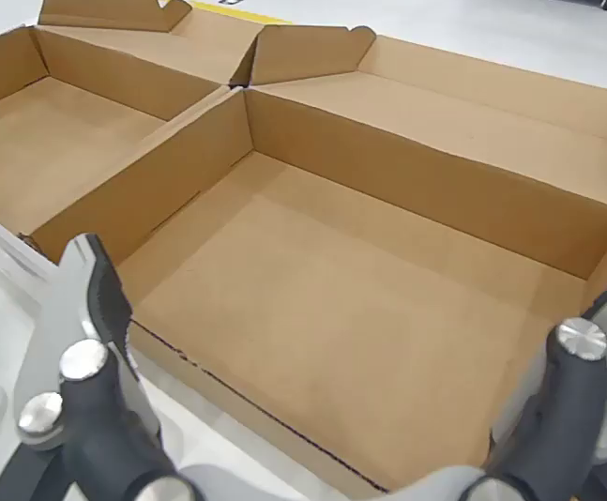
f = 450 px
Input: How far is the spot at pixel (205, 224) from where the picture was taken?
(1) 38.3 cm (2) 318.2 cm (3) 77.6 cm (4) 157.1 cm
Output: 1
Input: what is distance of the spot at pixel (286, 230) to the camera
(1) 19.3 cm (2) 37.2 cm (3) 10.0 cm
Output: 2
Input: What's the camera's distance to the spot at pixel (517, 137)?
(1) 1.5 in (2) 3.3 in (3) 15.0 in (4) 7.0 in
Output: 3
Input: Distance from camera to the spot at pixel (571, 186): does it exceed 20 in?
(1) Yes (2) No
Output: 2
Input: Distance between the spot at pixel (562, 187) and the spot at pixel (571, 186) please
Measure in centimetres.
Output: 0.8 cm
